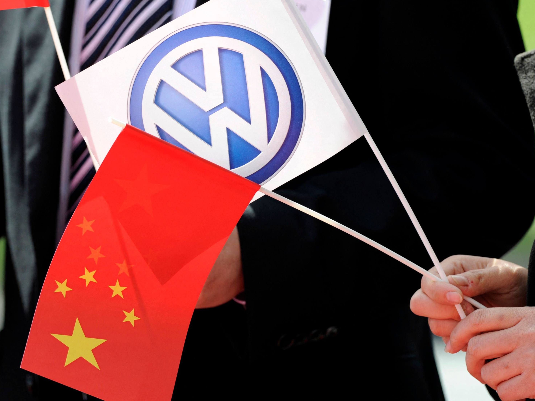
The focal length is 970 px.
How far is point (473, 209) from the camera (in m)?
0.986
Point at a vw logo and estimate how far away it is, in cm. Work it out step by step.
Pixel: (221, 99)
Endpoints: (142, 62), (300, 133)
Apparent size = √((300 − 142)² + (133 − 62)²) = 173 px
True size ≈ 14.5 cm
Distance from the camera = focal length × true size / apparent size = 970 × 14.5 / 173 = 81.3 cm
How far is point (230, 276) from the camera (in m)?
0.917
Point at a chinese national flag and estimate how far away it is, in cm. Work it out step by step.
Pixel: (132, 272)
Endpoints: (86, 392), (183, 152)
Apparent size = √((183 − 86)² + (392 − 152)²) = 259 px
True size ≈ 20.6 cm
Distance from the camera = focal length × true size / apparent size = 970 × 20.6 / 259 = 77.2 cm
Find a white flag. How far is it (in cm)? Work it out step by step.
Pixel: (225, 88)
Endpoints: (58, 85), (344, 92)
Apparent size = √((344 − 58)² + (92 − 85)²) = 286 px
True size ≈ 23.9 cm
Distance from the camera = focal length × true size / apparent size = 970 × 23.9 / 286 = 81.1 cm
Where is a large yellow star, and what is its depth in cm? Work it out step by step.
Pixel: (79, 345)
Endpoints: (52, 334), (100, 368)
Apparent size = √((100 − 52)² + (368 − 334)²) = 59 px
True size ≈ 4.6 cm
Distance from the camera = focal length × true size / apparent size = 970 × 4.6 / 59 = 75.6 cm
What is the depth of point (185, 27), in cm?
80.7
